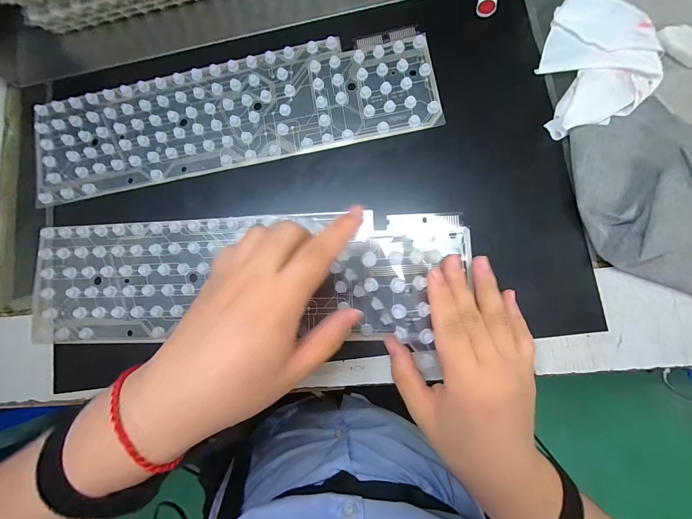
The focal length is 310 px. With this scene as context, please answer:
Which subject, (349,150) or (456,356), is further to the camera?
(349,150)

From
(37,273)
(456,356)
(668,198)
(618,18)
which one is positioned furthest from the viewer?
(37,273)

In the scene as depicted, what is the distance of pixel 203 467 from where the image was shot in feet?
1.547

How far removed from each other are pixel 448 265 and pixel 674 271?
0.177 m

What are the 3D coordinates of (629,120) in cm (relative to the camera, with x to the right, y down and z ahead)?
(23.8, -11.6, 25.7)

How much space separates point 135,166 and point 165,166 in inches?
1.26

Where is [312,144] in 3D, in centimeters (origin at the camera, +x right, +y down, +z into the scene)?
(-3.1, -10.8, 28.7)

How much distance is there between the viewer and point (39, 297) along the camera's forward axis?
299mm

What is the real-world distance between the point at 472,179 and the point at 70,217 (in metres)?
0.395

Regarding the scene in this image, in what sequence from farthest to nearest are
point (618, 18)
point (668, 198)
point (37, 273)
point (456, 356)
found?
point (37, 273)
point (618, 18)
point (668, 198)
point (456, 356)

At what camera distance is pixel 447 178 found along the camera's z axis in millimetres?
277

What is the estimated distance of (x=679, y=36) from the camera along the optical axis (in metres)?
0.259

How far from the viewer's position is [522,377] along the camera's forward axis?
0.212 m

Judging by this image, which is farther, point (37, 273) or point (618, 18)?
point (37, 273)

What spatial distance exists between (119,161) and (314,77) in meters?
0.212

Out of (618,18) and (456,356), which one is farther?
(618,18)

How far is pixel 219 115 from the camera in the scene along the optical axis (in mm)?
303

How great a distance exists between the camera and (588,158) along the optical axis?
253mm

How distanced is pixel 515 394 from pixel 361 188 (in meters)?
0.200

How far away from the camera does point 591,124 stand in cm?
25.6

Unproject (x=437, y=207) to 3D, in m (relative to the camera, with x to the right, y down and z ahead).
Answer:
(0.083, -0.047, 0.280)

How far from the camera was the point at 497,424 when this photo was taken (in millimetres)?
196

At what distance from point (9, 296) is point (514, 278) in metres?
0.488
